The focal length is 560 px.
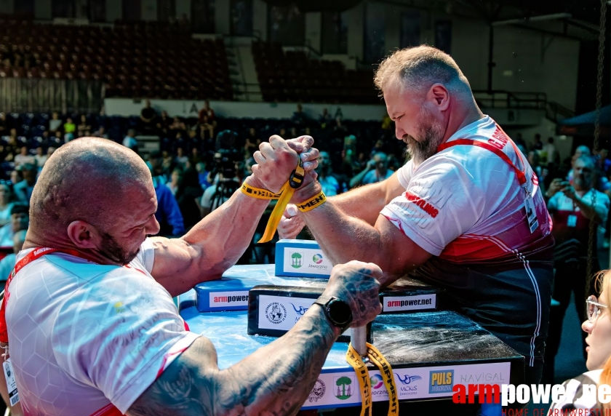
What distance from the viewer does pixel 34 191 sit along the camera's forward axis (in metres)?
1.13

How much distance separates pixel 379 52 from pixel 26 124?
9526 mm

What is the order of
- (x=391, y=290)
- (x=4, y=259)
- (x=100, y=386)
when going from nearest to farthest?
(x=100, y=386) → (x=391, y=290) → (x=4, y=259)

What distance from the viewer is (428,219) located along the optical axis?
5.56 feet

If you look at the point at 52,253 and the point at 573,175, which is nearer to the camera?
the point at 52,253

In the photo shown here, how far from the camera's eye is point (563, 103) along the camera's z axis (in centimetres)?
1502

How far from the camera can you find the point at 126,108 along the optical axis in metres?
13.1

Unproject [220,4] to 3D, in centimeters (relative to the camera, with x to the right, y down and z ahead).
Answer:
(-247, -594, 1645)

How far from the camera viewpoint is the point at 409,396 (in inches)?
47.5

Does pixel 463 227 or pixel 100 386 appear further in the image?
pixel 463 227

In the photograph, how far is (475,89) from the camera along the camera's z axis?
15.6 meters

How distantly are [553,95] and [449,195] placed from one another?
15070 mm

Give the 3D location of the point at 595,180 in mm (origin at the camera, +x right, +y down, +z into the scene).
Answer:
(2456, -231, 4770)

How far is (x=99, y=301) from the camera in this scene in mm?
991

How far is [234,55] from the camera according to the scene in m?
16.0

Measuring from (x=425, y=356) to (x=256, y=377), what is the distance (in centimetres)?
42

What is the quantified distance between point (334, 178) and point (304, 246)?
17.8 ft

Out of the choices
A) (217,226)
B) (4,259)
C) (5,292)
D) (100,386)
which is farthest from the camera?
(4,259)

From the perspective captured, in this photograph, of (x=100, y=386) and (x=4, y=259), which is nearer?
(x=100, y=386)

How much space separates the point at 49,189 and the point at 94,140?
13 centimetres

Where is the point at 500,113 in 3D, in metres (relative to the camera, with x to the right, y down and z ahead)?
(5.01, -2.44, 14.46)

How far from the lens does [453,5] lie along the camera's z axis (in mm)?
15291

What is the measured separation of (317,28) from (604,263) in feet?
38.5
